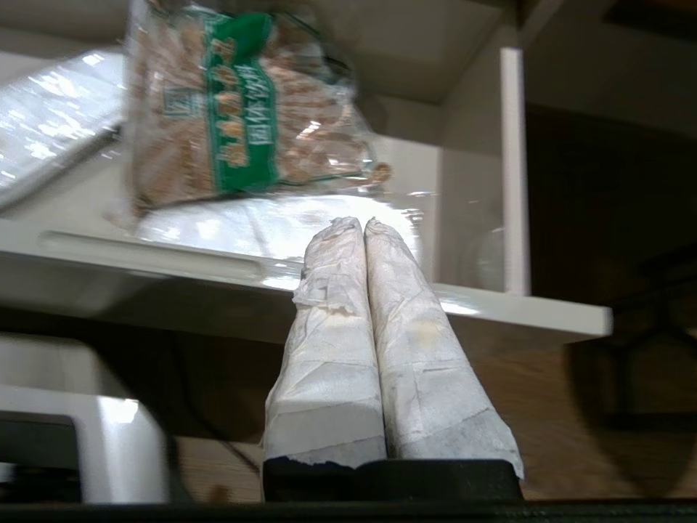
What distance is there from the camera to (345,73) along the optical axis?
1.548 ft

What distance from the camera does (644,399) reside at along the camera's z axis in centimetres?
104.6

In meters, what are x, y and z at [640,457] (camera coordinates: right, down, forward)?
(0.632, 0.426, 1.038)

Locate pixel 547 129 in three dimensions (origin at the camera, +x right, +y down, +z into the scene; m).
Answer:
(0.482, -0.320, 1.156)

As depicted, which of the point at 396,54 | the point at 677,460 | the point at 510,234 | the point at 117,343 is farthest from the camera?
the point at 677,460

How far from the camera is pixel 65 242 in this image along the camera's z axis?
0.760 ft

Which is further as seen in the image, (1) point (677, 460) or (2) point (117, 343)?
(1) point (677, 460)

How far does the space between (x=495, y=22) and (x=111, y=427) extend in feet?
1.92

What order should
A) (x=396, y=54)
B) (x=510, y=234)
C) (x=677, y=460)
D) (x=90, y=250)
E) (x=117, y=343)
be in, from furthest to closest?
(x=677, y=460) > (x=117, y=343) > (x=396, y=54) > (x=510, y=234) > (x=90, y=250)

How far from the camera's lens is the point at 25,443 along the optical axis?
1.634 ft

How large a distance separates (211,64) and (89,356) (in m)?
0.37

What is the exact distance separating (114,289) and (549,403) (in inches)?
36.55

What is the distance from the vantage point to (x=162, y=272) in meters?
0.24

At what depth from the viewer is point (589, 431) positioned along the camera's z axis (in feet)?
3.27

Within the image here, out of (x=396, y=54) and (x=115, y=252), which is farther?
(x=396, y=54)

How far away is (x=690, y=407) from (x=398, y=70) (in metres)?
1.04

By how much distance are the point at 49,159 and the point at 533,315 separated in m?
0.43

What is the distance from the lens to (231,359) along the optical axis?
812 millimetres

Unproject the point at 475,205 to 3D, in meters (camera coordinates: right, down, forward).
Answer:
(0.113, -0.050, 0.426)

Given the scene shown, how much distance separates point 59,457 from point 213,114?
16.36 inches

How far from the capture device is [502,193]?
0.38m

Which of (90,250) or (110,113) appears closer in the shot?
(90,250)

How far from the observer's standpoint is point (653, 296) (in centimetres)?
106.0
